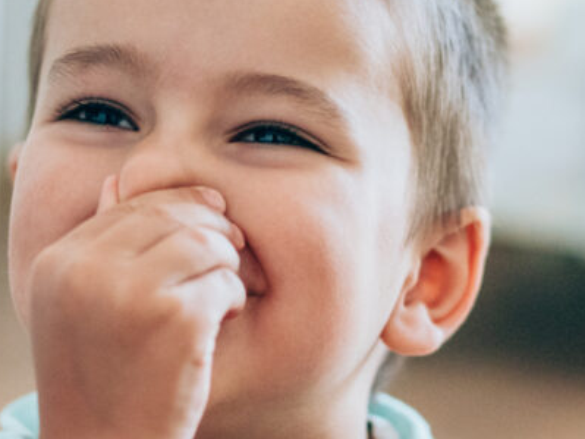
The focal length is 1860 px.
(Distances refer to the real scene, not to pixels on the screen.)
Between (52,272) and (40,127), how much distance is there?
102mm

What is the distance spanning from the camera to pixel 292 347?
61cm

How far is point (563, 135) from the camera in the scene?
2.22 meters

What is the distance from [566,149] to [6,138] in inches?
41.0

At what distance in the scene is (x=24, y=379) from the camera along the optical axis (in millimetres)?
1997

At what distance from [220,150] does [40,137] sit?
2.6 inches

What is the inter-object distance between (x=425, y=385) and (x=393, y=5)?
1399 mm

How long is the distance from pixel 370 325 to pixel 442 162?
3.2 inches

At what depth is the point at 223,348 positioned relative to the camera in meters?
0.60

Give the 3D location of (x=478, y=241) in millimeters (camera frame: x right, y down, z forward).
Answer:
(72, 9, 724)

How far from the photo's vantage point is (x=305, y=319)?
0.61 m

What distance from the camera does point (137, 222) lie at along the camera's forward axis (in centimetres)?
56

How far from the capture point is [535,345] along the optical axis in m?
2.18

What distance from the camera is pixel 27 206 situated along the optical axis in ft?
2.05

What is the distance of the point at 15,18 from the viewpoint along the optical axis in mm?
2924

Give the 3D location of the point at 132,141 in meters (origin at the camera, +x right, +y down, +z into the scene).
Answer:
(-0.05, -0.03, 0.62)

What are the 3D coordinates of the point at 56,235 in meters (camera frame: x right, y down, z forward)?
(-0.08, 0.01, 0.62)
